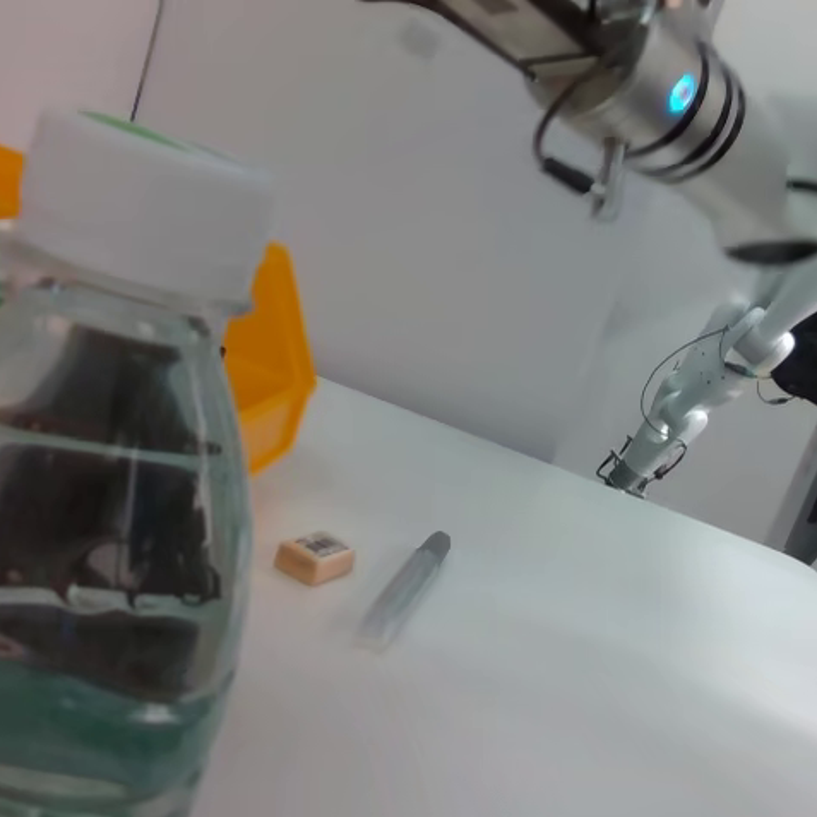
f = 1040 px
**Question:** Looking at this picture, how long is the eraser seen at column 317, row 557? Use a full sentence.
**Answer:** The real-world length of the eraser seen at column 317, row 557 comes to approximately 34 mm.

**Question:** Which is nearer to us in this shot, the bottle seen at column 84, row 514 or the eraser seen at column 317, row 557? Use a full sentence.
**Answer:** Between the bottle seen at column 84, row 514 and the eraser seen at column 317, row 557, the one closer to the camera is the bottle.

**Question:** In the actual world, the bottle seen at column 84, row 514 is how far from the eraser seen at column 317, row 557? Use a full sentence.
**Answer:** The bottle seen at column 84, row 514 and the eraser seen at column 317, row 557 sit about 320 mm from each other.

